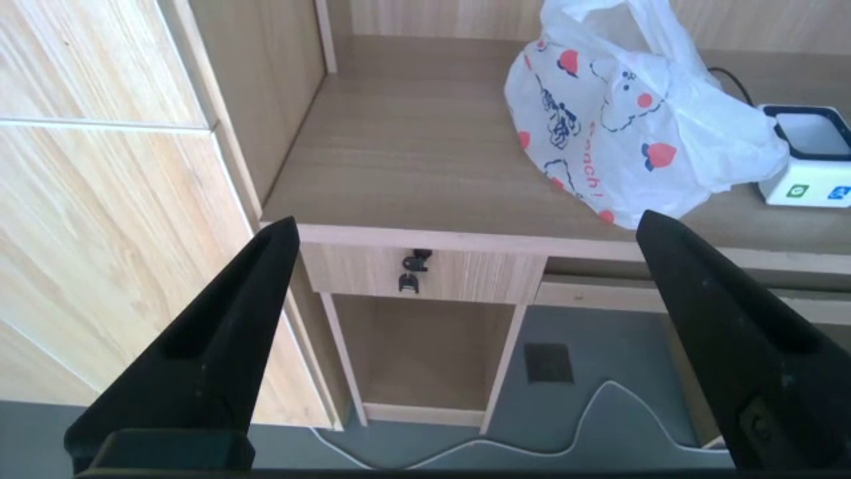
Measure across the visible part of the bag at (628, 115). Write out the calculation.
Real size ≈ 16.8 cm
Edge pixels: (556, 181), (697, 54)
Apparent size = sqrt((697 - 556)^2 + (181 - 54)^2) = 190 px
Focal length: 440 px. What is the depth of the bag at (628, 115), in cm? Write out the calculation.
Depth = focal length * real size / apparent size = 440 * 16.8 / 190 = 38.9 cm
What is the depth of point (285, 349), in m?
0.66
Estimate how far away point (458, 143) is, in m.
0.54
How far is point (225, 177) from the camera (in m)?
0.42
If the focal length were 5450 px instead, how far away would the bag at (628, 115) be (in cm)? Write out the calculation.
Depth = focal length * real size / apparent size = 5450 * 16.8 / 190 = 481.9 cm
